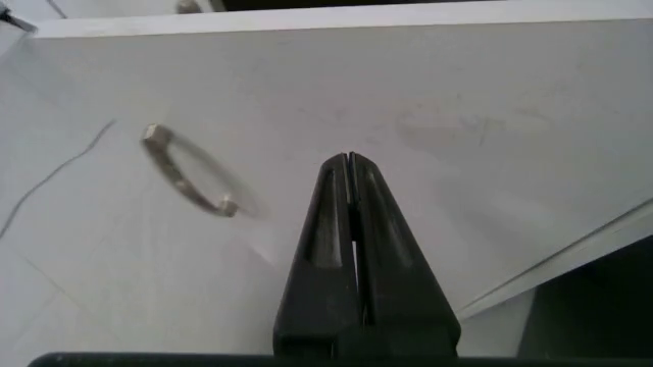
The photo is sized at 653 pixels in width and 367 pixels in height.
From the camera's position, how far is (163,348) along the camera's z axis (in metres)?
0.816

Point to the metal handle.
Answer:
(188, 186)
